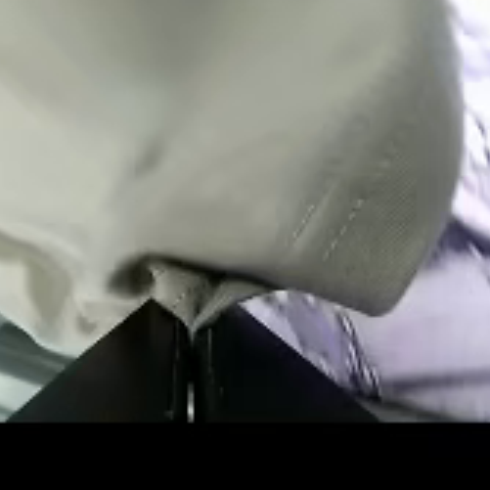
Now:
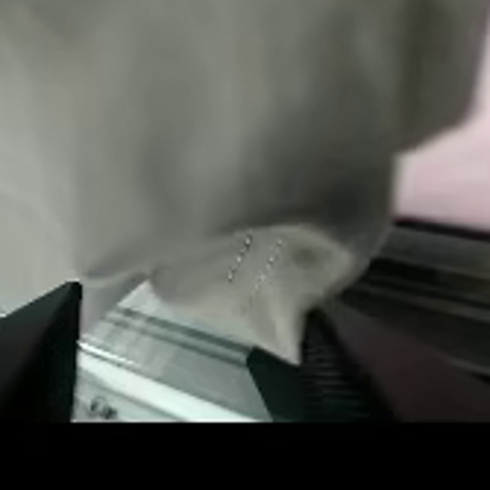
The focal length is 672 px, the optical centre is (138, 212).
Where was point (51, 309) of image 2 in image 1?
on the gripper
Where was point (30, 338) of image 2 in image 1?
on the gripper
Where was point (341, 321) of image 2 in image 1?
on the gripper
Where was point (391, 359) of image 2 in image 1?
on the gripper
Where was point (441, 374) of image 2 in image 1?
on the gripper
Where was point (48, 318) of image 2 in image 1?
on the gripper
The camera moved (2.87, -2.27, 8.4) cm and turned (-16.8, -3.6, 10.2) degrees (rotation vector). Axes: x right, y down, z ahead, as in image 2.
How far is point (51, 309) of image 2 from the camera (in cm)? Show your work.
Match in image 1: it moves with the camera, so can't triangulate
Depth ≈ 15.0 cm
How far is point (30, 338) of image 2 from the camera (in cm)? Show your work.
Match in image 1: it moves with the camera, so can't triangulate
Depth ≈ 13.6 cm
